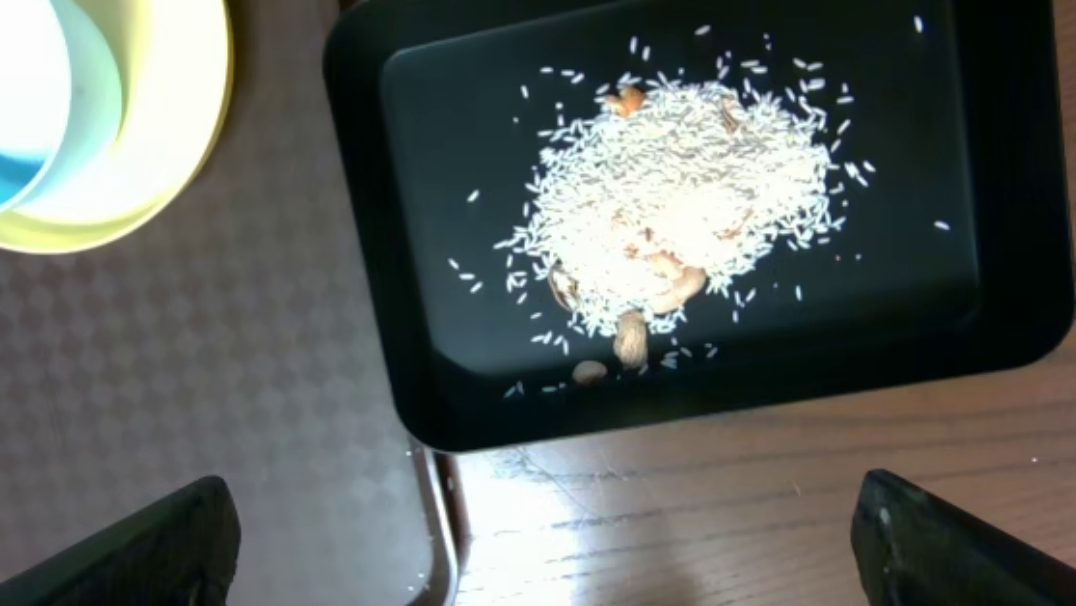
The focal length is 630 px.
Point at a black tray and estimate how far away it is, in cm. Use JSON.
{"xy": [947, 303], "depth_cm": 27.7}
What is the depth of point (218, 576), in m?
0.093
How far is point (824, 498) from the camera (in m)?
0.295
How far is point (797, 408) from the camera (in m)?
0.290
